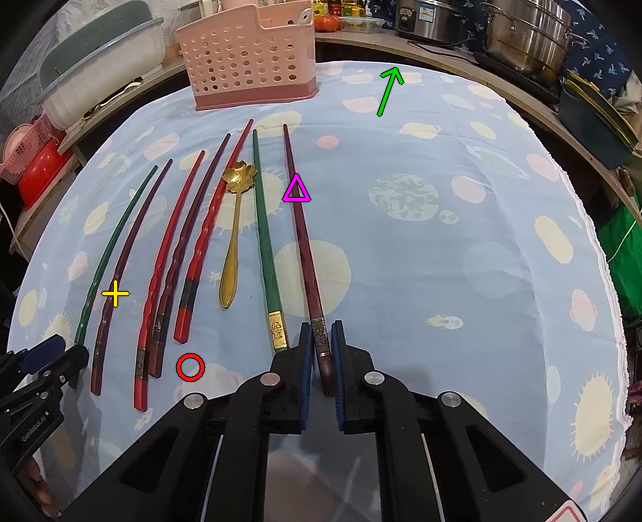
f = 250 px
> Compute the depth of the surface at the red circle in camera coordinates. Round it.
The depth is 12 centimeters.
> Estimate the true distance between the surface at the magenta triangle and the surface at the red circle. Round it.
Just about 14 centimeters.
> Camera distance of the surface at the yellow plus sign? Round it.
Looks like 14 centimeters.
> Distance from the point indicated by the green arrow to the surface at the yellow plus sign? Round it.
roughly 47 centimeters
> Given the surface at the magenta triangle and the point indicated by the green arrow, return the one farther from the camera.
The point indicated by the green arrow is farther.
